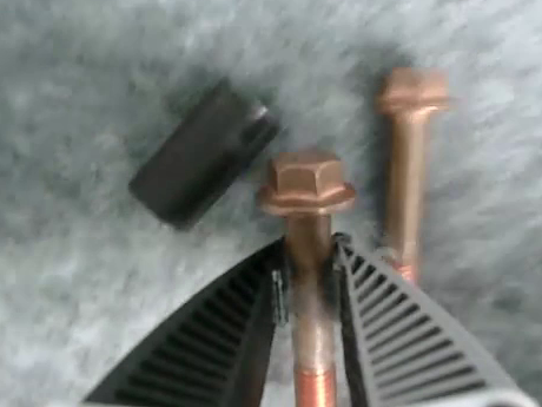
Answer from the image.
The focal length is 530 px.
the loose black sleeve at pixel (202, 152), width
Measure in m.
0.017
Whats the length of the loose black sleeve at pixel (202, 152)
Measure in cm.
3.3
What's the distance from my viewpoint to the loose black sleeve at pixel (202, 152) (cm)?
11.5
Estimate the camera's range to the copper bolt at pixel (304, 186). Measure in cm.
11.4
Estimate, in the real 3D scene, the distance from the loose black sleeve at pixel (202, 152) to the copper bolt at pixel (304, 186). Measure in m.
0.023
